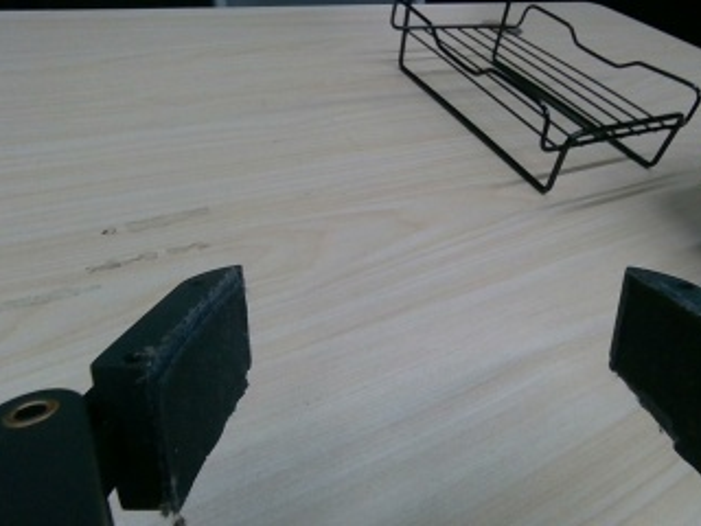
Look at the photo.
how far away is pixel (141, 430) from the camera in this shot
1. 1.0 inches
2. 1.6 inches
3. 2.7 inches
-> 3.
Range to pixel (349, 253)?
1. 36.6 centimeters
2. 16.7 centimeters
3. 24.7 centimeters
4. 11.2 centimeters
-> 3.
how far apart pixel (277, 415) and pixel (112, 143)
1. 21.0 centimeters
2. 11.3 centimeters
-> 1.
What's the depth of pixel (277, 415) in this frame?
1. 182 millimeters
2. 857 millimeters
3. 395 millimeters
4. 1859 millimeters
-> 1.
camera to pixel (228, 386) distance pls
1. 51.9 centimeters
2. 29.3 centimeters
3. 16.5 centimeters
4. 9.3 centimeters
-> 4.
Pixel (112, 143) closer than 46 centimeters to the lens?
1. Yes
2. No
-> 1.
